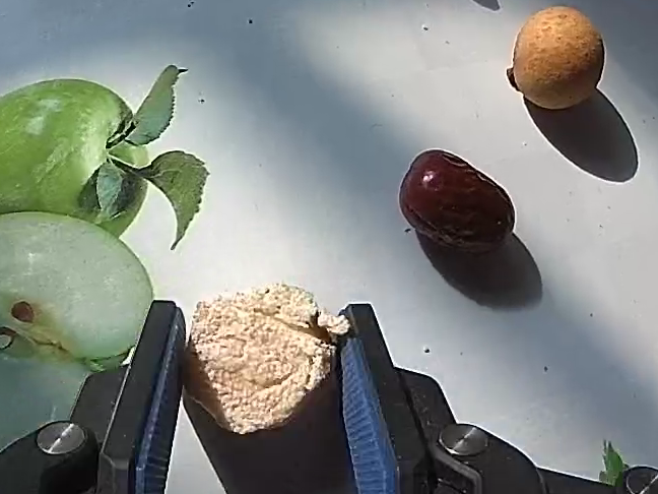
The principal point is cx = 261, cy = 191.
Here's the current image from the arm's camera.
Find the red date in the camera frame (x right, y down, z forward) and report its coordinates in mm.

[43, 6, 133]

